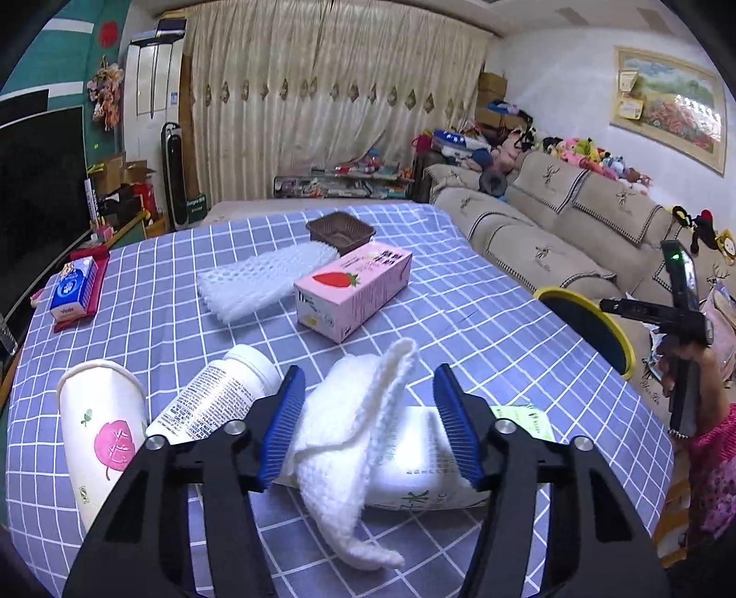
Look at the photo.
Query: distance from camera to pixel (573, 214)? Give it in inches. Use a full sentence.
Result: Pixel (573, 214) lies at roughly 56.0 inches from the camera.
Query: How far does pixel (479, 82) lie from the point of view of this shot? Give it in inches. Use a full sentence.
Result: Relative to the camera, pixel (479, 82) sits at a depth of 84.8 inches.
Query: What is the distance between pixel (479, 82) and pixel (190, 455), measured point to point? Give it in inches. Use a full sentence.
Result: The estimated distance from pixel (190, 455) to pixel (479, 82) is 134.8 inches.
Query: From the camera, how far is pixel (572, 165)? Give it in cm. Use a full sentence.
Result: The distance from the camera to pixel (572, 165) is 146.7 centimetres.
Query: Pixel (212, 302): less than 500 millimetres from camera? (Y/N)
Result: Y
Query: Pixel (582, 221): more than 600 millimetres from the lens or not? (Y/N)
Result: Y
